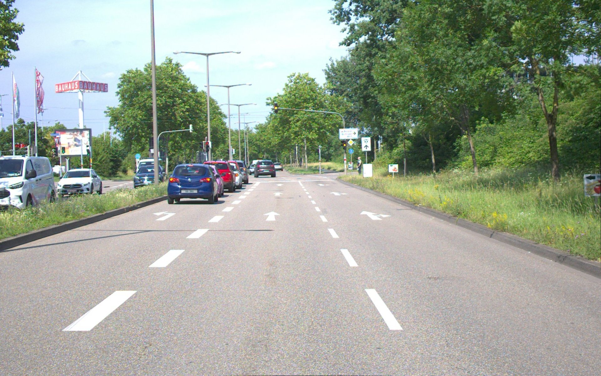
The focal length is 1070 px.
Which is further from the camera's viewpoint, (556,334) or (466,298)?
(466,298)

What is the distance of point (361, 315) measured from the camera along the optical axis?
432 inches

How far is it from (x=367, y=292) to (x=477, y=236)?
31.9ft

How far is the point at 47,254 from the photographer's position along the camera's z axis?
17.6 m

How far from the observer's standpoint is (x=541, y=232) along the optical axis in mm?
19804

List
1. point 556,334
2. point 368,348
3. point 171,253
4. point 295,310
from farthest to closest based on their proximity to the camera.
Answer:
point 171,253 → point 295,310 → point 556,334 → point 368,348

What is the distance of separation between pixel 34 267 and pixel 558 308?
795cm

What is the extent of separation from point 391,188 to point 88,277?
33546mm

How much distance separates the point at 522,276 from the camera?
14549 mm

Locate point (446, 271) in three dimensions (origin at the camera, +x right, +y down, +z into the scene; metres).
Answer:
(2.10, 1.22, 15.19)

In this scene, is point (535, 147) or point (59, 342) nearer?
point (59, 342)

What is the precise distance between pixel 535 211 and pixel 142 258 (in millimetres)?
9865

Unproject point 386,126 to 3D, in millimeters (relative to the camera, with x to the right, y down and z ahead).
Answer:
(5901, -3878, 72077)

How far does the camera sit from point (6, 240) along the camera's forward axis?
19.0 m

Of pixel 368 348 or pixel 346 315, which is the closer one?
pixel 368 348

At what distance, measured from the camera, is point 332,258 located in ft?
56.4

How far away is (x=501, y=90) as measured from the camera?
35.8 m

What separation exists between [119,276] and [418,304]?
4.63 m

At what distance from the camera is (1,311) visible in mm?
11102

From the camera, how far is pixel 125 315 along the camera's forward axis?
10.9m

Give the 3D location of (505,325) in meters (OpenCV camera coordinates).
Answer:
(1.97, 1.34, 10.24)

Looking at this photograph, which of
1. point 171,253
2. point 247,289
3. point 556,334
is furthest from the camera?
point 171,253

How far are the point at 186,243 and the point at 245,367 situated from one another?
12.2 m
